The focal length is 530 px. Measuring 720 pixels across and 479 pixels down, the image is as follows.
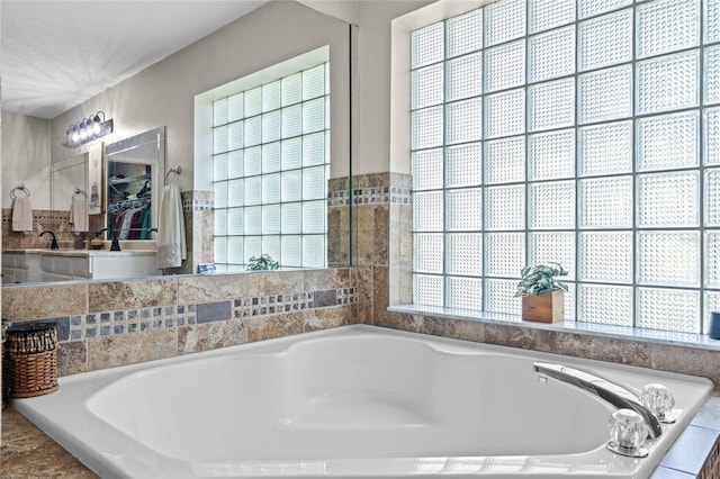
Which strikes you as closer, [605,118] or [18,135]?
[18,135]

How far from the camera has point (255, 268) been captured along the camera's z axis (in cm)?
227

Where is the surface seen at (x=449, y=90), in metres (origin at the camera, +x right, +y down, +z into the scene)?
(0.43, -0.71, 2.52)

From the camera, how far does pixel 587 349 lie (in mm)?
1909

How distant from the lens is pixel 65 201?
65.7 inches

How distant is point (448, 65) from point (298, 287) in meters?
1.27

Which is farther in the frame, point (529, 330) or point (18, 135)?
point (529, 330)

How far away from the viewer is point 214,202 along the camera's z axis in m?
2.11

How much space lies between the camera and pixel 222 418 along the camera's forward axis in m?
1.91

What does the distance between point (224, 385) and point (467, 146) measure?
1.48 m

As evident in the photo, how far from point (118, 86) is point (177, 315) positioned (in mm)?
837

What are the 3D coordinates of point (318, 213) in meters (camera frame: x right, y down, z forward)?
(-0.20, -0.13, 2.61)

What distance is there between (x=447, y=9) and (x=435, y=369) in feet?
5.30

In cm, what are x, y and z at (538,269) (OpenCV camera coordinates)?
(71, 12, 209)

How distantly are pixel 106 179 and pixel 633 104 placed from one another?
190cm

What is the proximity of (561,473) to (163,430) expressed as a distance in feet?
4.02

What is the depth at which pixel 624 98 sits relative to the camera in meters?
1.99

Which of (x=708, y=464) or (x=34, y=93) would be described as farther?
(x=34, y=93)

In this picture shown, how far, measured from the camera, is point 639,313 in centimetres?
195

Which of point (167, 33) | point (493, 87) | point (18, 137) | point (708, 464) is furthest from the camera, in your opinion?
point (493, 87)

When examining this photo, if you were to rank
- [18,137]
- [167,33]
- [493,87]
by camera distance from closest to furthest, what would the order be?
1. [18,137]
2. [167,33]
3. [493,87]

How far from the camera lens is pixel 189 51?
2.03 m

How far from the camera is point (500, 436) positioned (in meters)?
1.91
